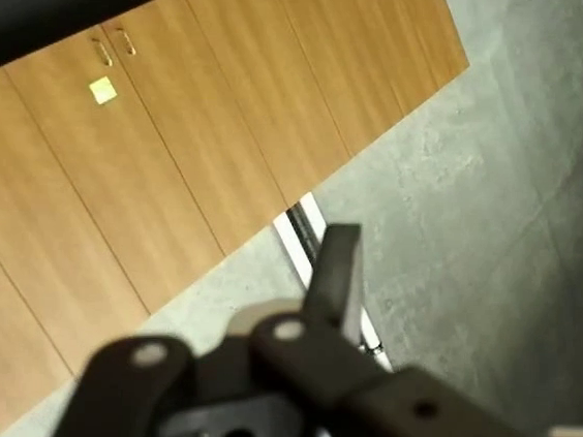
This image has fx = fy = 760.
Prompt: How far does the camera sit from the point at (x=355, y=129)?
Response: About 12.5 ft.

Prompt: I need to know: is the point at (x=516, y=248) nearer the camera than the point at (x=172, y=150) is? Reply YES or NO.
Response: NO.

Prompt: quick check: the point at (x=129, y=245) or the point at (x=556, y=143) closer to cam?
Response: The point at (x=129, y=245).

Prompt: Distance, the point at (x=516, y=248) to the point at (x=355, y=129)?
Response: About 7.1 ft.

Prompt: I'd like the distance from the camera to the point at (x=50, y=201).
Response: About 10.0 ft.

Prompt: What distance separates the point at (x=130, y=69) from the camera?
Response: About 10.5 ft.

Prompt: Give an estimate of the distance between the point at (x=556, y=143) and the point at (x=129, y=245).
Response: About 12.1 ft.

